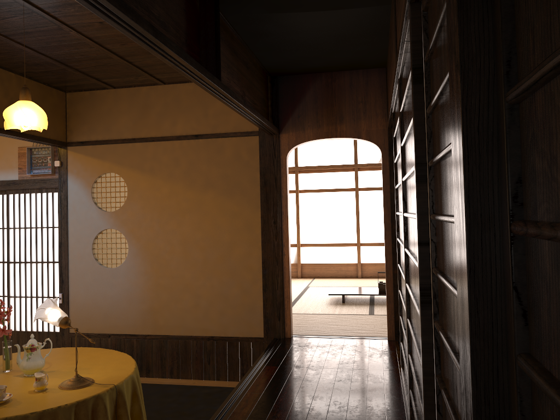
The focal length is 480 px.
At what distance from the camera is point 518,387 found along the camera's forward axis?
2.31 ft

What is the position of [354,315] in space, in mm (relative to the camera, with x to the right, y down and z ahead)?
(872, 1399, 5660)

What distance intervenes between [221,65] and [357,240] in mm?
5949

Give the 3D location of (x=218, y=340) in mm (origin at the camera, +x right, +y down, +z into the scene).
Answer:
(-618, 1457, 4870)

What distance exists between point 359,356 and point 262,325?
1.11 metres

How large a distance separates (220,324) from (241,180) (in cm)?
146

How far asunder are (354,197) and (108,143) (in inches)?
343

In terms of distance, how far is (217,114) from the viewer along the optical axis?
4.94 m

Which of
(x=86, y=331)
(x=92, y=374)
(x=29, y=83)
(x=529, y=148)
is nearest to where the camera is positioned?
(x=529, y=148)

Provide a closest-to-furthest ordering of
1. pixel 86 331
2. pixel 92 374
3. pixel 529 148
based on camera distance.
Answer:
pixel 529 148
pixel 92 374
pixel 86 331

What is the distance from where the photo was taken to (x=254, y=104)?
4.24 meters

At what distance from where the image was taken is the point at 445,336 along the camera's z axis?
1.53m

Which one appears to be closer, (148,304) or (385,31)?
(385,31)

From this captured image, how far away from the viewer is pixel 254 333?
15.8ft

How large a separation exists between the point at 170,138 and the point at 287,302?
206 cm

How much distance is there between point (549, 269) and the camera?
0.61 metres

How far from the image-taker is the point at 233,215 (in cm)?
488

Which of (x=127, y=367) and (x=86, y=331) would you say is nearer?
(x=127, y=367)

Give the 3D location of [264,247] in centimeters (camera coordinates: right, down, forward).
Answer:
(-15, 51, 480)

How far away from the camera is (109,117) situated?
5178 millimetres

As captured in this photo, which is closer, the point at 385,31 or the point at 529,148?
the point at 529,148

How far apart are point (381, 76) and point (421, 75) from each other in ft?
9.72

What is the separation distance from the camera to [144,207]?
507 cm
